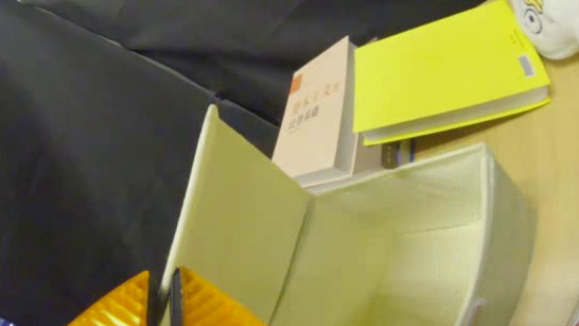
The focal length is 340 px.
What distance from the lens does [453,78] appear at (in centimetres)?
38.3

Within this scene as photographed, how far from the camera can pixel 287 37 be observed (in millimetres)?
731

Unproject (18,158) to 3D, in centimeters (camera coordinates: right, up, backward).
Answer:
(-71.1, -0.5, -70.4)

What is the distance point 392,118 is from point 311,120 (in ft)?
0.552

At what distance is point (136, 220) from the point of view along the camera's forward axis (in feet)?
2.868

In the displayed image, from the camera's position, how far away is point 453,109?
1.217 ft

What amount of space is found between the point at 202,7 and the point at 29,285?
99.8 cm

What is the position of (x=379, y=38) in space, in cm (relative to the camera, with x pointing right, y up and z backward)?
(21.4, 28.9, -68.0)

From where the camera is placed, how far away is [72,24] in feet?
2.427

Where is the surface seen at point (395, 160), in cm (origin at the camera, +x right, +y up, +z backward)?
(15.5, 0.0, -47.6)

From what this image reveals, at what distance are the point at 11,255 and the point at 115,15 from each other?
841mm

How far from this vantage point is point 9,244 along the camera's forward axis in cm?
69.0

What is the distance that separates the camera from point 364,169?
1.562 ft

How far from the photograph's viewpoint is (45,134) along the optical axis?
2.418 feet

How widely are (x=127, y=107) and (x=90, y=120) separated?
111mm

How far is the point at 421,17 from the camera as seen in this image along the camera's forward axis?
1.972 ft

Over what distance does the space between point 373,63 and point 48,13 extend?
88.1cm

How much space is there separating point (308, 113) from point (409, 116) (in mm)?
214
